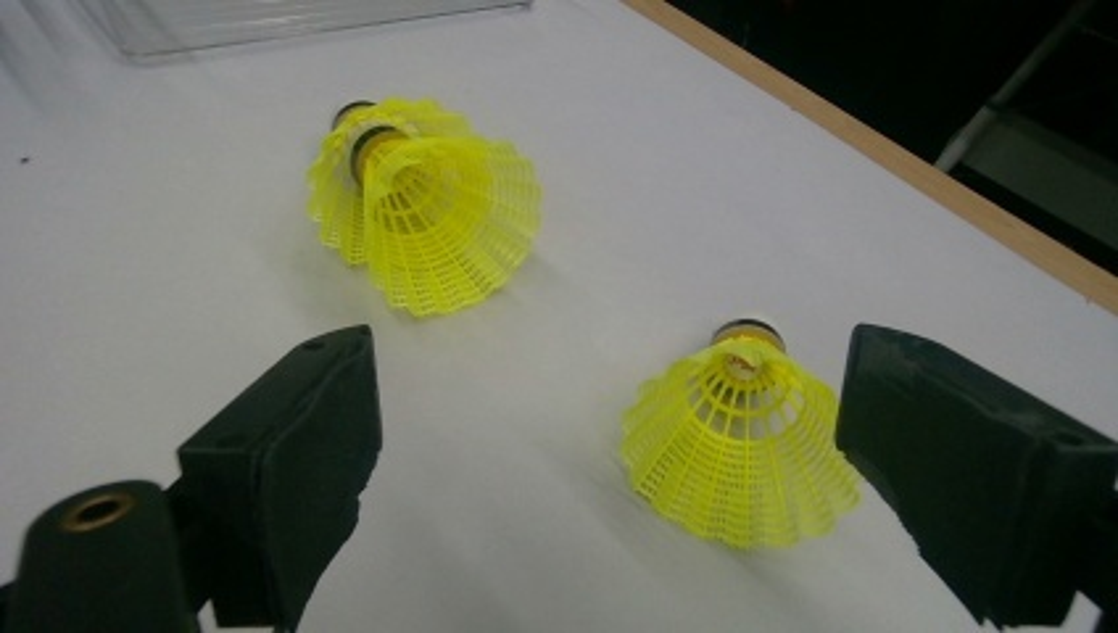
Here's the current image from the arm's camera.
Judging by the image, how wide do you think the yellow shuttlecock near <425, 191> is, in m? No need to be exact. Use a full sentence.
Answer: Width-wise, the yellow shuttlecock near <425, 191> comes in at 0.08 metres.
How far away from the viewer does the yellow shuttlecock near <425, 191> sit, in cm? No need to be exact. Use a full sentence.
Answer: The range from the camera to the yellow shuttlecock near <425, 191> is 22 centimetres.
